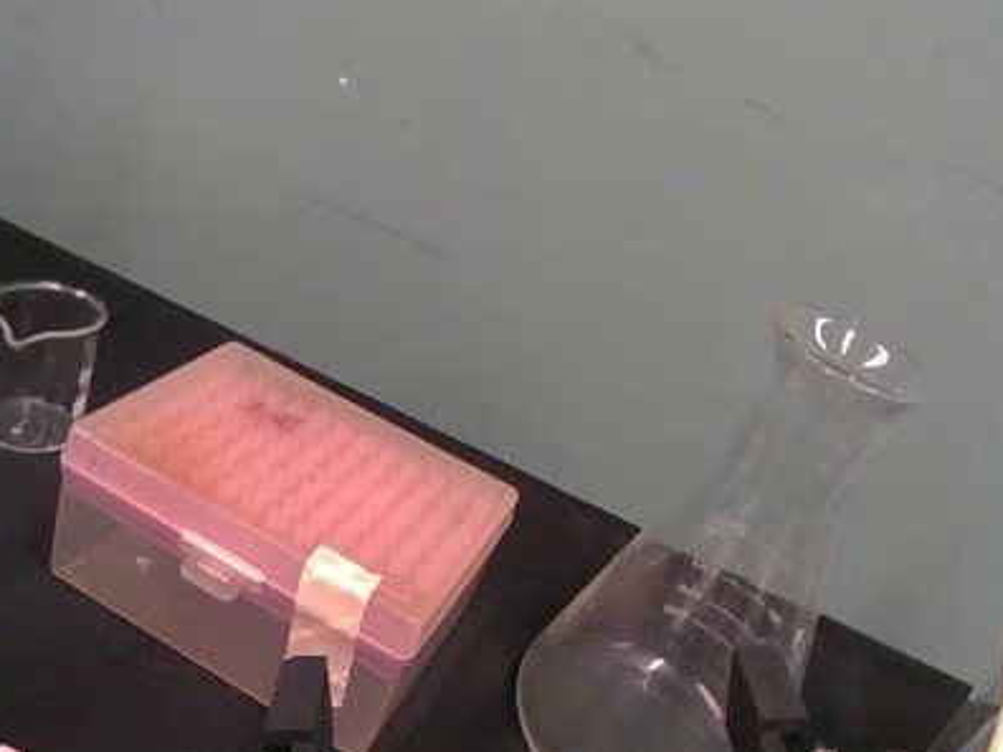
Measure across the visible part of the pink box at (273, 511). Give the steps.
Actual span: about 9.5 cm
Opposite edges: (187, 656), (342, 397)
Apparent span = sqrt((342 - 187)^2 + (656 - 397)^2) = 302 px
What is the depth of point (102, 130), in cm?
76.2
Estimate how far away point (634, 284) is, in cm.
66.5
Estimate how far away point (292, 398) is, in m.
0.332
